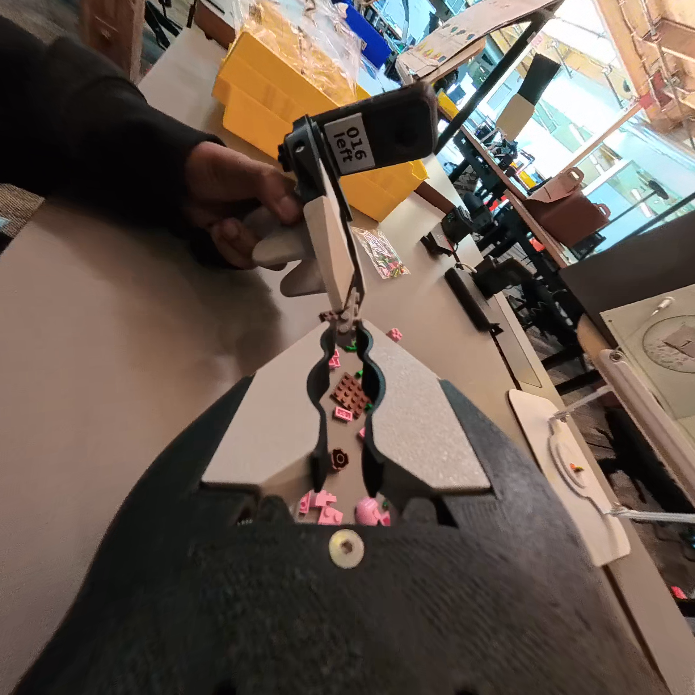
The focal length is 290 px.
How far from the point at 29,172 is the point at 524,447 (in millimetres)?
555

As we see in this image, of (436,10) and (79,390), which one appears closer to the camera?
(79,390)

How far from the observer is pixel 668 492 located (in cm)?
148.4

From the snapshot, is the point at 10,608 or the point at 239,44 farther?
the point at 239,44

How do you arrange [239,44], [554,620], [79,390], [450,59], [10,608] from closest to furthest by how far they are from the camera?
[554,620], [10,608], [79,390], [239,44], [450,59]

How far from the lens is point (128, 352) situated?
17.7 cm

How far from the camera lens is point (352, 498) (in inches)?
8.32

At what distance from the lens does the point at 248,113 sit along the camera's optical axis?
1.178 ft

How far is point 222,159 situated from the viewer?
0.20 meters

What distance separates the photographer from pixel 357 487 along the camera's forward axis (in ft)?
0.72

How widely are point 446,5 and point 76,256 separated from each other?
278.07 inches

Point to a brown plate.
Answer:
[328,316]

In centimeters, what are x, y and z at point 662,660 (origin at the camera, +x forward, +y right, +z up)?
(31.9, 34.4, -34.2)

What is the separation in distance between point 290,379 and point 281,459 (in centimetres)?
2.9

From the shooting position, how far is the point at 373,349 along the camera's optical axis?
0.356 feet

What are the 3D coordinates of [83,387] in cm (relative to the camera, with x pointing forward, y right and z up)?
(15.5, -14.1, -2.2)

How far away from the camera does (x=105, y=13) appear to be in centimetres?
116.1

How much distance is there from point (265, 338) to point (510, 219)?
8.271 ft
